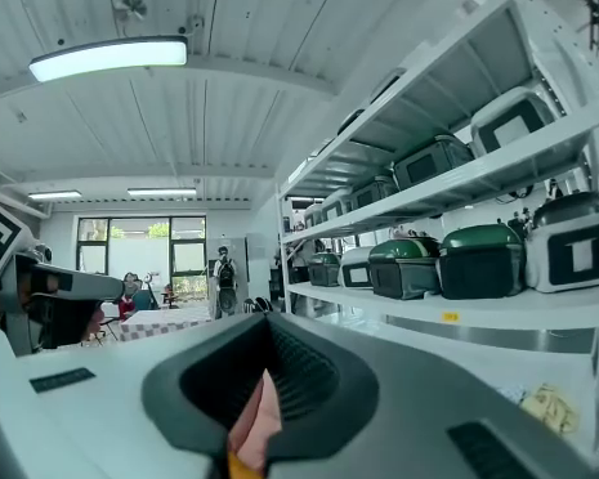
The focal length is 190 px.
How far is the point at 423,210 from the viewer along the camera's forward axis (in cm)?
108.4

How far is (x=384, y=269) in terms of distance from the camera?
2.875 ft

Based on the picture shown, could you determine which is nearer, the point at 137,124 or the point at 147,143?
the point at 137,124

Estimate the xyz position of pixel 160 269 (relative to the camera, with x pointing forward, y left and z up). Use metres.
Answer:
(3.943, 3.286, -0.801)

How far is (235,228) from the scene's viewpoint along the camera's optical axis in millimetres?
4499

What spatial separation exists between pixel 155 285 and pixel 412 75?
17.061 ft

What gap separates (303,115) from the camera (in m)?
2.03

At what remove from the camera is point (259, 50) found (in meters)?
1.11

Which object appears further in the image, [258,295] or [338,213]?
[258,295]

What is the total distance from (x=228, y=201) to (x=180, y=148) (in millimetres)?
2391

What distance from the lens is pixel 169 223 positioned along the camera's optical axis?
4092mm

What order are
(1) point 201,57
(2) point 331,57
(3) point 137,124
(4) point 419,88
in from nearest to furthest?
(4) point 419,88
(1) point 201,57
(2) point 331,57
(3) point 137,124

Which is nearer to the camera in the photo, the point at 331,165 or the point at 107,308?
the point at 331,165

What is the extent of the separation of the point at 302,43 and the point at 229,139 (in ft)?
5.03

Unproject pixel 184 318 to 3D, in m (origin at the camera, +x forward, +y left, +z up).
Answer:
(1.522, 1.007, -0.742)

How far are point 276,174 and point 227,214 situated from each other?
192.5 centimetres

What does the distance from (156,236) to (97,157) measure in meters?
2.52

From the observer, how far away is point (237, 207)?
4600 millimetres

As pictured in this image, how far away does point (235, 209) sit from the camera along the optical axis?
180.56 inches

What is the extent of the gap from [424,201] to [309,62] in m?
1.49

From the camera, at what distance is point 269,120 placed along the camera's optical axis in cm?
203.0

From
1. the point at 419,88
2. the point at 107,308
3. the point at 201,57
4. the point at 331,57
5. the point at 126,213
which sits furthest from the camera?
the point at 126,213

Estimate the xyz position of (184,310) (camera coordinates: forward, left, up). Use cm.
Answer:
(180.9, 119.2, -79.2)
